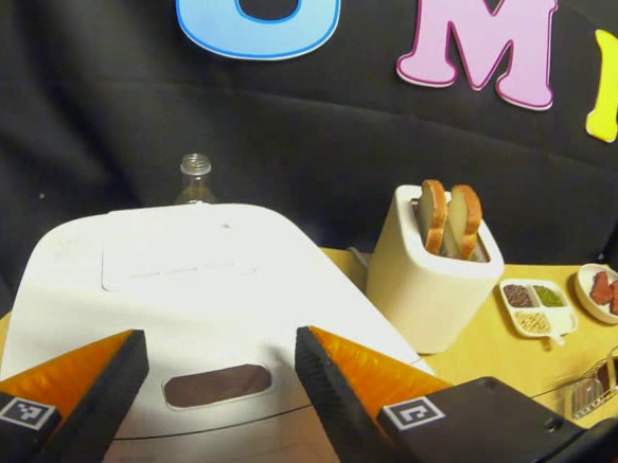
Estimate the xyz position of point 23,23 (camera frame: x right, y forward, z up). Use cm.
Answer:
(-53.3, 36.0, 45.4)

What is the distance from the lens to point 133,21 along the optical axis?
0.410 metres

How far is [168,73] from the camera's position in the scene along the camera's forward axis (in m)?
0.467

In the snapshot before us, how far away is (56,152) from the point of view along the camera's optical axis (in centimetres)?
52.0

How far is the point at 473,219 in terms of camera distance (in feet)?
1.055

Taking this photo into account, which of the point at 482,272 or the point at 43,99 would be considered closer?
the point at 482,272

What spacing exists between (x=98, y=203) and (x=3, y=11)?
541 mm

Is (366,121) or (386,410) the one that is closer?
(386,410)

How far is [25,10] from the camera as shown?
34.4 centimetres

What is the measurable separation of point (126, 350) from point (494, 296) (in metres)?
0.560

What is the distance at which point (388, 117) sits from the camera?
53.1 centimetres

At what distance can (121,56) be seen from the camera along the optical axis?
0.439 metres

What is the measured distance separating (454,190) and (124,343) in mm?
372

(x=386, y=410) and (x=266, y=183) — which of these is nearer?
(x=386, y=410)

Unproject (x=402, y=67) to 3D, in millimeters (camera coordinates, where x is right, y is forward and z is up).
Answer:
(171, 487, 291)

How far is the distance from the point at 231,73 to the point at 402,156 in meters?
0.330

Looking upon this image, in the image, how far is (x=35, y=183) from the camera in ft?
1.794

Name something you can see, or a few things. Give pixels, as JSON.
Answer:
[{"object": "dark oblong lid button", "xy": [215, 385]}, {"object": "white rice cooker", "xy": [192, 291]}]
